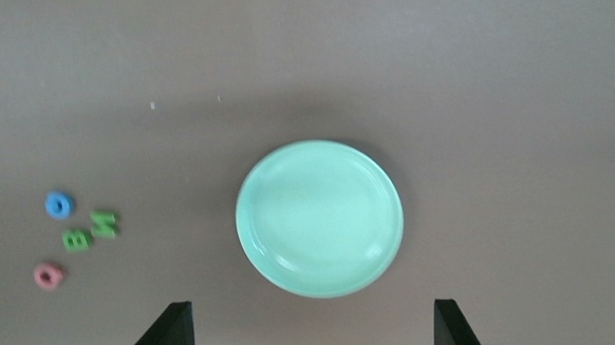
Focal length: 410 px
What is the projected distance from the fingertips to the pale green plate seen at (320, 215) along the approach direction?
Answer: About 34.1 centimeters.
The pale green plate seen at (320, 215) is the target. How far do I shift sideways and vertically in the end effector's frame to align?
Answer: 1.1 centimeters left; 5.1 centimeters down.
